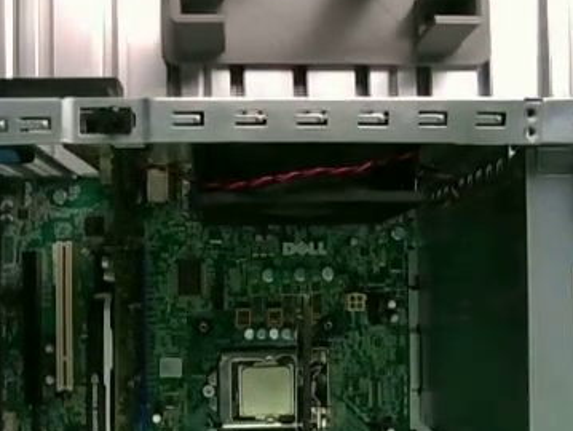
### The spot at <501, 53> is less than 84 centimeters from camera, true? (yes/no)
Yes.

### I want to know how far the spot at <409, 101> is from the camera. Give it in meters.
It's 0.235 meters away.

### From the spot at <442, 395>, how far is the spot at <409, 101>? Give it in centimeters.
Straight line: 18.4 centimeters.

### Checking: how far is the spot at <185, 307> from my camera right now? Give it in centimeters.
Roughly 37.5 centimeters from the viewpoint.

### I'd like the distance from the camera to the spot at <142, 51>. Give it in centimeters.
The spot at <142, 51> sits about 40.3 centimeters away.

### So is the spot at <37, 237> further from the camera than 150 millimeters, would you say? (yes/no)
Yes.

